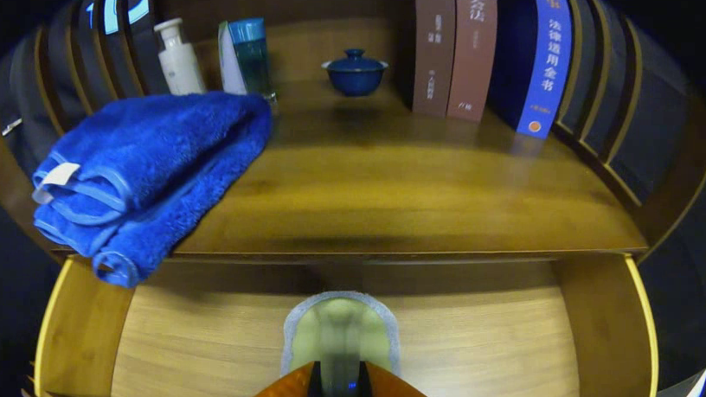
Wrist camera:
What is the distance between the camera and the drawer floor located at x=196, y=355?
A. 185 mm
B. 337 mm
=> A
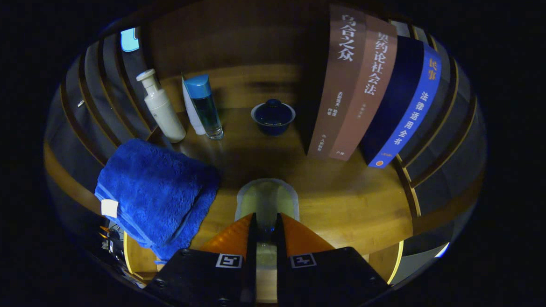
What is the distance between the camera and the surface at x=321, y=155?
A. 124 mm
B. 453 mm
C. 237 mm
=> C
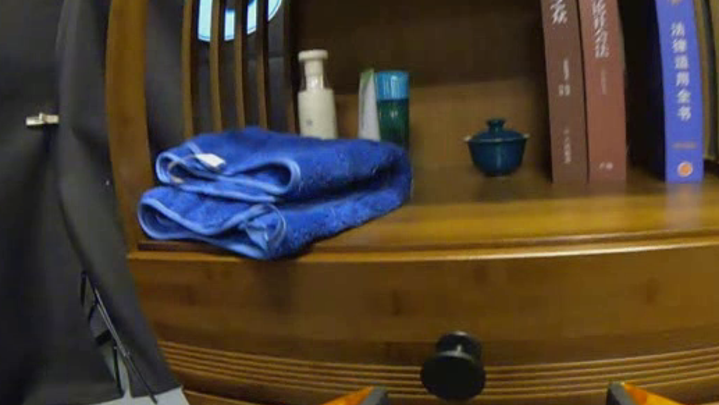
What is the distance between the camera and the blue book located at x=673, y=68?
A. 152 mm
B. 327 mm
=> B
